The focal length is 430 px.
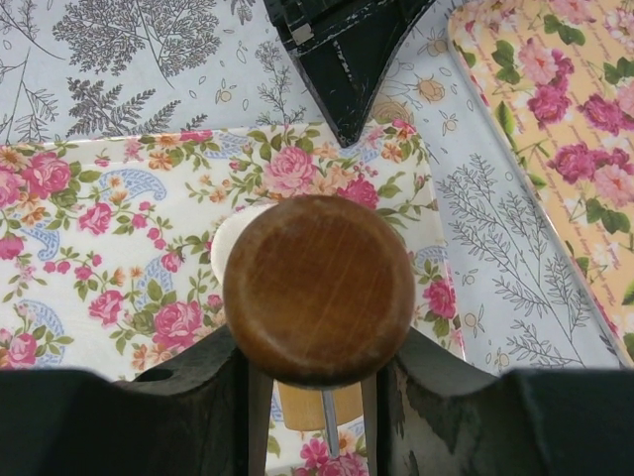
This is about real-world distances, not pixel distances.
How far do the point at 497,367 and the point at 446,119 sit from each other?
6.81 inches

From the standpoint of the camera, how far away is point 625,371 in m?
0.035

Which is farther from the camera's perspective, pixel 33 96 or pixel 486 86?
pixel 486 86

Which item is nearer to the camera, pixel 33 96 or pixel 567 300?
pixel 33 96

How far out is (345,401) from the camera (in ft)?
0.642

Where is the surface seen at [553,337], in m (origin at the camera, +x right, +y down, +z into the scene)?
(0.159, 0.067, 0.285)

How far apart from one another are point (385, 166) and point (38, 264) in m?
0.222

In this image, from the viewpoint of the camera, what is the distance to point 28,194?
254 mm

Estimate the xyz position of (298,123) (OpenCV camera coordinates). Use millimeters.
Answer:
(-12, -77, 289)

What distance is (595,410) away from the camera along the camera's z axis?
1.26 inches

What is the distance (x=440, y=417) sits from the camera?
1.96 inches

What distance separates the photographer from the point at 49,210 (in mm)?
254

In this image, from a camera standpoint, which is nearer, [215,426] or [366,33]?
[215,426]

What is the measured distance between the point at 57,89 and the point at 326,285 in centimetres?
27.6

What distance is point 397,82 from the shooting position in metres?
0.305

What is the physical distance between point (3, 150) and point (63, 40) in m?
0.086

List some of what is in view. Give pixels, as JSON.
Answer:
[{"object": "dough", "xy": [233, 239]}]

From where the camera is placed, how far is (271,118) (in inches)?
11.35
